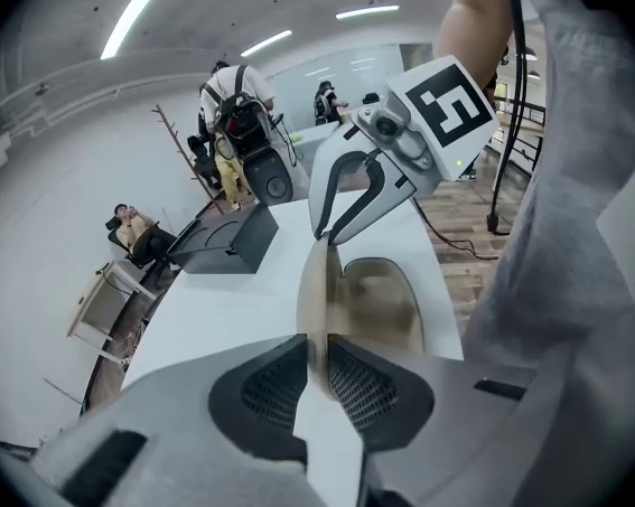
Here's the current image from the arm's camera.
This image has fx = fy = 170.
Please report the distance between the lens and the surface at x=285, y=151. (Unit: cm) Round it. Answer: About 113 cm
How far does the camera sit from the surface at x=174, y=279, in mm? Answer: About 1735 mm
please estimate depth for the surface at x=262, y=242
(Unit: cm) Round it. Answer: About 34 cm
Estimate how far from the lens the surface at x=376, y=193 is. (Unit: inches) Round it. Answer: About 6 in
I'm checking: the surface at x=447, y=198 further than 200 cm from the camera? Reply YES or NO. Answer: NO
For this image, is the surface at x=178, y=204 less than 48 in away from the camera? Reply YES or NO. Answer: NO
